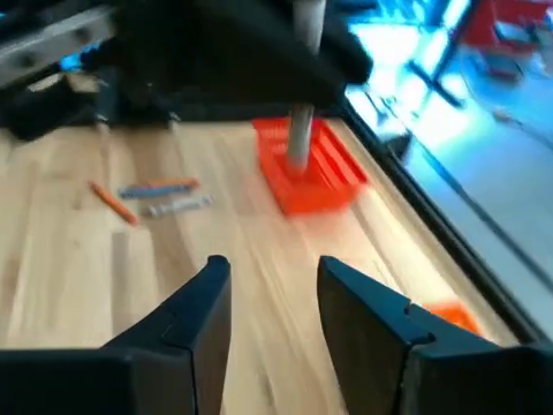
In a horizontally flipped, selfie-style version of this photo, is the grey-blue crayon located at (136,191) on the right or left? Right.
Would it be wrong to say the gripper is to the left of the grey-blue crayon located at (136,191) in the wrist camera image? Yes.
